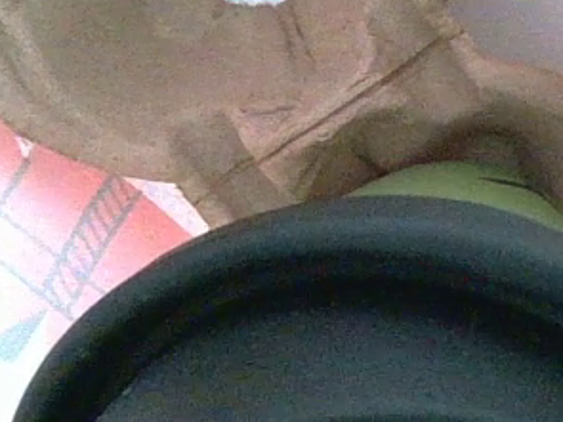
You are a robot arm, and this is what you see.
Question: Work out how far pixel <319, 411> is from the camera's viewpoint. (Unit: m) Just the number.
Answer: 0.065

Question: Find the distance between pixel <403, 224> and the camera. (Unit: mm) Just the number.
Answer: 79

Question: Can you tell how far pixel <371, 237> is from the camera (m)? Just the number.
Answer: 0.080

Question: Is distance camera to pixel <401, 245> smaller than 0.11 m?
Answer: Yep

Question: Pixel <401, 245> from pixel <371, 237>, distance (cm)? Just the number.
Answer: 0.3

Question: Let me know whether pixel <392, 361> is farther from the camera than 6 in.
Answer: Nope

